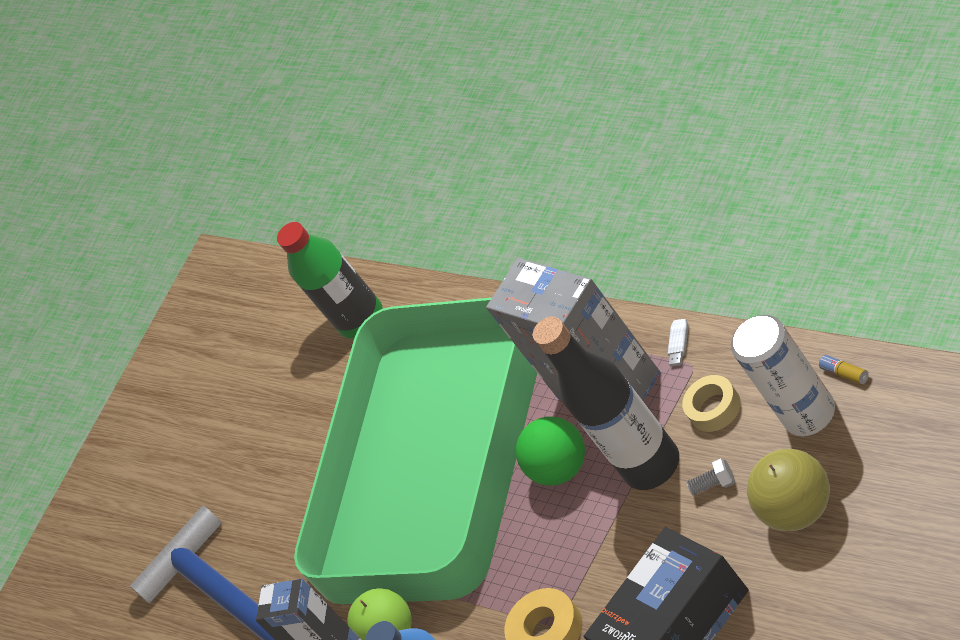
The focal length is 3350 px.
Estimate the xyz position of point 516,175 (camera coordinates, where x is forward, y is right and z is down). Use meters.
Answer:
(4.629, 0.050, -0.200)

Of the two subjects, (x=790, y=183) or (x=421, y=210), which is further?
(x=421, y=210)

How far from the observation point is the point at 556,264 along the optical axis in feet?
14.758

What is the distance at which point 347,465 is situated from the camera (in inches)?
132.59

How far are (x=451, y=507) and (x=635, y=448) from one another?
9.25 inches

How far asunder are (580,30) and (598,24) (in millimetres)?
28

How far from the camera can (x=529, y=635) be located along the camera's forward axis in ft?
10.254

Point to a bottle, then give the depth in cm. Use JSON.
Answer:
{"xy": [609, 409], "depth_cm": 309.1}

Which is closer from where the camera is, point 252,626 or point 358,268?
point 252,626

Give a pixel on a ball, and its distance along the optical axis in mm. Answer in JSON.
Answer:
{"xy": [550, 451], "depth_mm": 3190}

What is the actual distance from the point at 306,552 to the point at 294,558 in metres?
0.022

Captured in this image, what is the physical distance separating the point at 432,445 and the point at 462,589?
19.1 centimetres

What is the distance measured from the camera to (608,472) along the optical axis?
3220 millimetres

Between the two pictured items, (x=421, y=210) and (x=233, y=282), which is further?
(x=421, y=210)

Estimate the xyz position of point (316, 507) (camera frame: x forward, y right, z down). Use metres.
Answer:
(3.311, -0.162, 0.185)

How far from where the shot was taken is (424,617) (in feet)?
10.571

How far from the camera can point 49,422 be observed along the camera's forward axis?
15.661ft

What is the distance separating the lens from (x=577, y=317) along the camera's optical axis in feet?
10.315

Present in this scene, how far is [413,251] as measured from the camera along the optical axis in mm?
4636
